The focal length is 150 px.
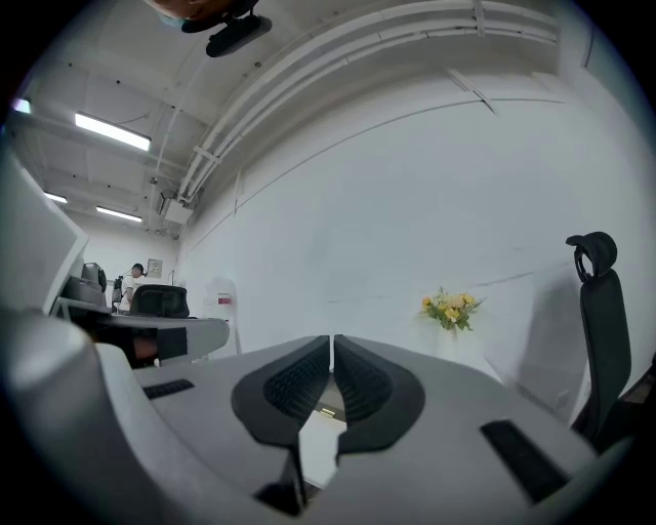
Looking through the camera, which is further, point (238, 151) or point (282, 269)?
point (238, 151)

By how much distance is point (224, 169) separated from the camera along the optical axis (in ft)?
6.808

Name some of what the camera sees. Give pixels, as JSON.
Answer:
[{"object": "container", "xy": [326, 412]}]

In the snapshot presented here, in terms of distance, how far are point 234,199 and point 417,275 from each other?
200.3 centimetres

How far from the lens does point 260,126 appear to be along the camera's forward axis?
1659 mm

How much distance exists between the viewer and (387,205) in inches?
28.04

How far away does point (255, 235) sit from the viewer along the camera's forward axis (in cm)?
124.7

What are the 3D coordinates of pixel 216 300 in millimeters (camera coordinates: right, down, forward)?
(-1028, 348, 1198)

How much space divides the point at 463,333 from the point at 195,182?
3.027 meters

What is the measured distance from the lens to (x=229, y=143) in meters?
1.257

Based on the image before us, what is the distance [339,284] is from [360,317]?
7.56 inches

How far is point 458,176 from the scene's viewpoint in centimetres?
54.9

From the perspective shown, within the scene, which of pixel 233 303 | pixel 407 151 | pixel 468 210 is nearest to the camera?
pixel 468 210

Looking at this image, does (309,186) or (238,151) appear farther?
(238,151)

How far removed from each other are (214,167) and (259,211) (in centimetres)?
116.1

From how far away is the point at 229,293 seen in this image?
51.62 inches

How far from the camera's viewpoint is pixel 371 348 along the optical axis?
3.35 inches

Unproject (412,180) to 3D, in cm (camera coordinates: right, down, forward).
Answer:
(40.0, -39.9, 66.1)
